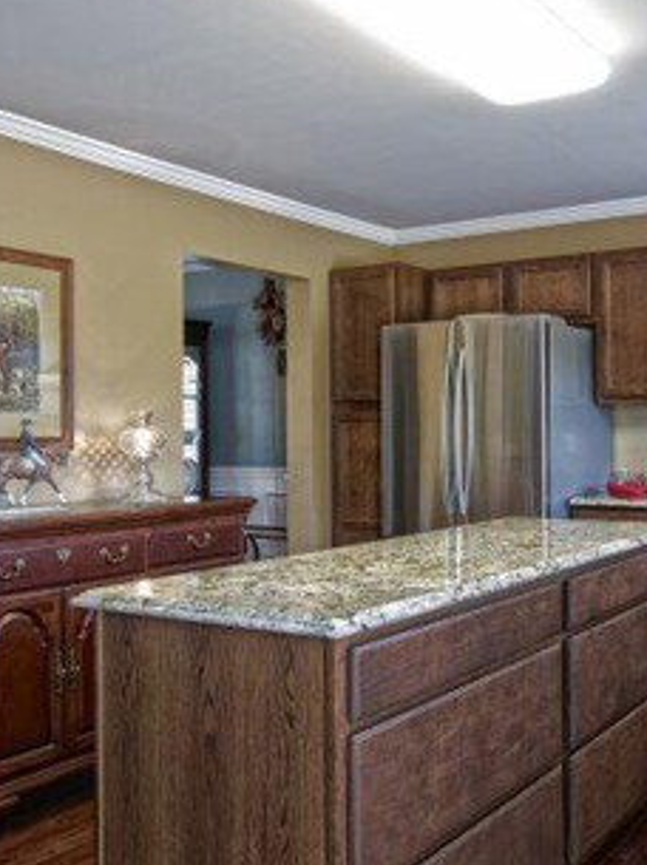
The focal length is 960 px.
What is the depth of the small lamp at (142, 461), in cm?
404.3
